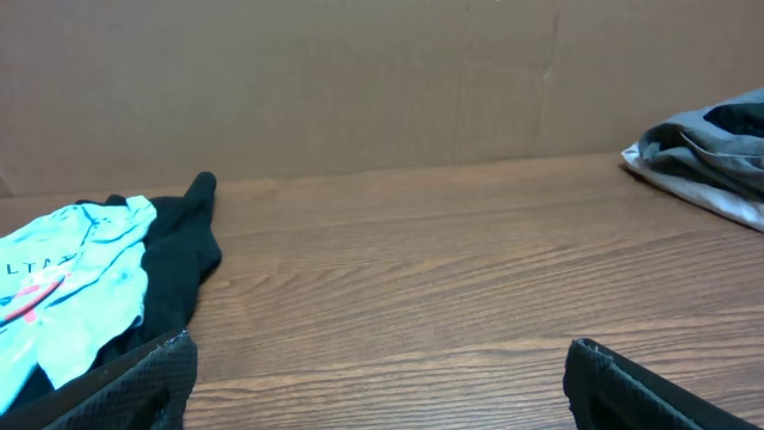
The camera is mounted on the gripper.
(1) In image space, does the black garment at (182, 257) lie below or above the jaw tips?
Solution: above
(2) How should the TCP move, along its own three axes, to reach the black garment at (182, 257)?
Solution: left 7.6 inches, down 5.0 inches and forward 9.6 inches
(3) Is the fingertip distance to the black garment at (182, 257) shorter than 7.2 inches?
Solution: nope
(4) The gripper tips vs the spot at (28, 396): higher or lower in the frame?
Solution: higher
